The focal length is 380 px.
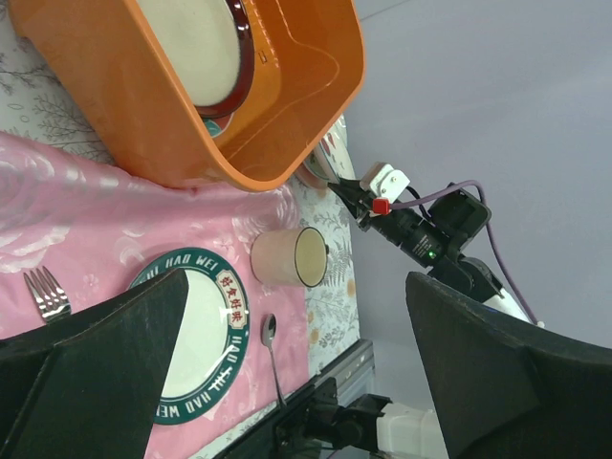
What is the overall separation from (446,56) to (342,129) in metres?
0.25

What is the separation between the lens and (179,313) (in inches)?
5.59

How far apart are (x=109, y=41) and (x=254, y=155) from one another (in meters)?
0.20

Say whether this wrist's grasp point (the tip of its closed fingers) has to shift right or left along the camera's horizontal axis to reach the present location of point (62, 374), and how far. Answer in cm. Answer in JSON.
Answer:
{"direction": "left", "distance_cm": 4.5}

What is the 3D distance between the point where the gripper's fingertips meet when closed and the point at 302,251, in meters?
0.38

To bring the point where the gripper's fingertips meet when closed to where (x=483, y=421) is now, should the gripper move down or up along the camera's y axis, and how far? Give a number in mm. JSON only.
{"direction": "down", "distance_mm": 26}

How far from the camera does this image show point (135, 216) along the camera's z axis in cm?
39.4

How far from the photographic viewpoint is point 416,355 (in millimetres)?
851

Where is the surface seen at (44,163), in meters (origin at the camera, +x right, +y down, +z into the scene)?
(-0.208, -0.057, 0.304)

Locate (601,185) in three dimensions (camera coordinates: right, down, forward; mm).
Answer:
(513, -81, 628)

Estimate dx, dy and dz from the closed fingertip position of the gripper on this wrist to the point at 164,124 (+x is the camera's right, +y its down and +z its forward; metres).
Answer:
(-0.104, -0.103, 0.144)

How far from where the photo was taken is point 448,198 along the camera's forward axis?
0.51 meters

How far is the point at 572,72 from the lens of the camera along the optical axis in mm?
639

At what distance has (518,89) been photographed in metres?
0.69

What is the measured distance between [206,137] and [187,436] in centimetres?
35.8

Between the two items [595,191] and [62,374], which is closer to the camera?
[62,374]

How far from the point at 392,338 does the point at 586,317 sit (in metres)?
0.38

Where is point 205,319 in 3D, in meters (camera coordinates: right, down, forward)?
(-0.119, 0.110, 0.476)

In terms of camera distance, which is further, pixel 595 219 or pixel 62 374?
pixel 595 219

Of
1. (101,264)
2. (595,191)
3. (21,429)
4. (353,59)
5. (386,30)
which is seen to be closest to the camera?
(21,429)

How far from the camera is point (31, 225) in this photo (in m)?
0.32

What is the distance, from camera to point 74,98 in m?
0.34

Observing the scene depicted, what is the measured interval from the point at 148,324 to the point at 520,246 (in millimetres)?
753

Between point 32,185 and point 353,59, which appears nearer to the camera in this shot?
point 32,185

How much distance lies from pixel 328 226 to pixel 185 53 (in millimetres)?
446

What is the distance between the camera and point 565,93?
646 millimetres

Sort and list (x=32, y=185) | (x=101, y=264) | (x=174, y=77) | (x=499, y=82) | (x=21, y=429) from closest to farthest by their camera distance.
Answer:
(x=21, y=429) → (x=174, y=77) → (x=32, y=185) → (x=101, y=264) → (x=499, y=82)
